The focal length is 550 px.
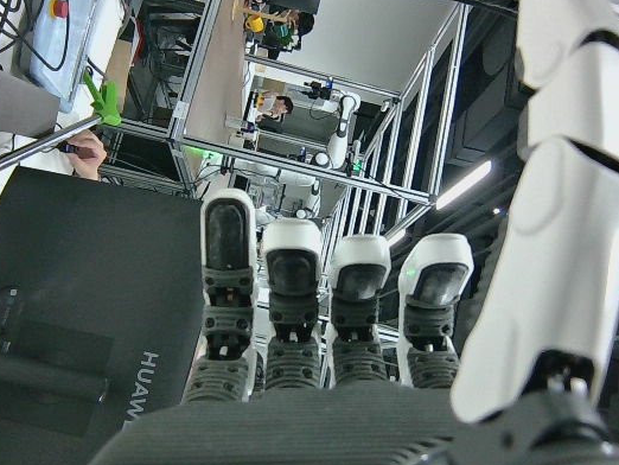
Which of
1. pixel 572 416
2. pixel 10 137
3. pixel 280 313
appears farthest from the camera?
pixel 10 137

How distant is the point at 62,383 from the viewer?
60.0 cm

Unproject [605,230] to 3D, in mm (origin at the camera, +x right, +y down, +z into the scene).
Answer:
(51, 0, 94)

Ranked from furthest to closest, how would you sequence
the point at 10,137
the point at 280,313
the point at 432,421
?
the point at 10,137 → the point at 280,313 → the point at 432,421

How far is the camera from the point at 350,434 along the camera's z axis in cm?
10.4

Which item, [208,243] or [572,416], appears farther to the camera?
[208,243]

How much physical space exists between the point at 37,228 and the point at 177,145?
1.79m

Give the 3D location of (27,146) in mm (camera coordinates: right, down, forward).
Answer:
(-438, -134, 855)

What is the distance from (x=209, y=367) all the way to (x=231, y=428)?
0.229 ft

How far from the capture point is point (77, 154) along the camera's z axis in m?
1.23

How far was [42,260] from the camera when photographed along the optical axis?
2.368ft

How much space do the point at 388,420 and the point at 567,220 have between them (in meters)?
0.05

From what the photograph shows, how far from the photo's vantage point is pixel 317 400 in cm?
11.8

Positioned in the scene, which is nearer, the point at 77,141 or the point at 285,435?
the point at 285,435

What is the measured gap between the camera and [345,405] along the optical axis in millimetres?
116

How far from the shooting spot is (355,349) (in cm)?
19.7

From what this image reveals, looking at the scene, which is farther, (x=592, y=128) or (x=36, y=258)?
(x=36, y=258)

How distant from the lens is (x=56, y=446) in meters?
0.65

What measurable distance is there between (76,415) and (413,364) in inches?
23.44

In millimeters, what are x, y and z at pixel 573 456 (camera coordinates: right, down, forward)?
(38, 32, 78)

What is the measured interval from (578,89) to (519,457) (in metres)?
0.07

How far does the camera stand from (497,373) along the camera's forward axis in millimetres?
99
